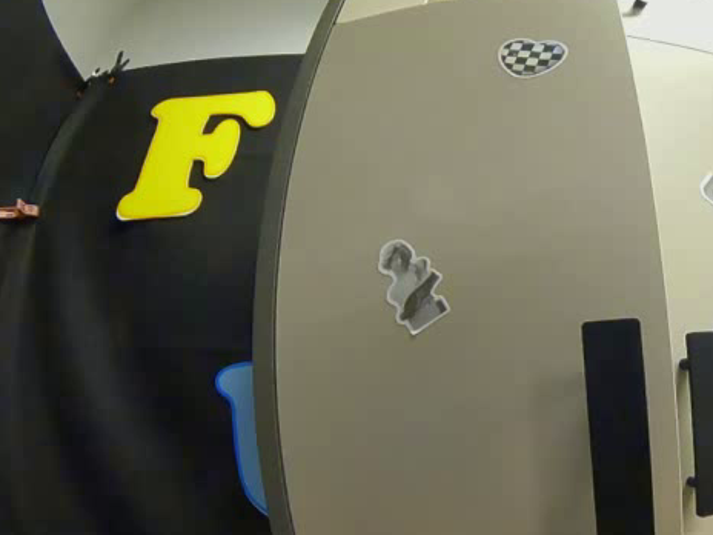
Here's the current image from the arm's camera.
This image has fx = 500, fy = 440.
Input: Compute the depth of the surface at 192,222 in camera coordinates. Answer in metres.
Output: 0.928
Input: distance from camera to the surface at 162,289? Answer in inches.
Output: 34.7
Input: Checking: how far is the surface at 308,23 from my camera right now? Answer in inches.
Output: 50.3
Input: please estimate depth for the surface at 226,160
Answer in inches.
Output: 38.7
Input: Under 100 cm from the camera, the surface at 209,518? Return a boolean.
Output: true
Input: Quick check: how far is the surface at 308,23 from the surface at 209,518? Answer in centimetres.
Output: 135.2
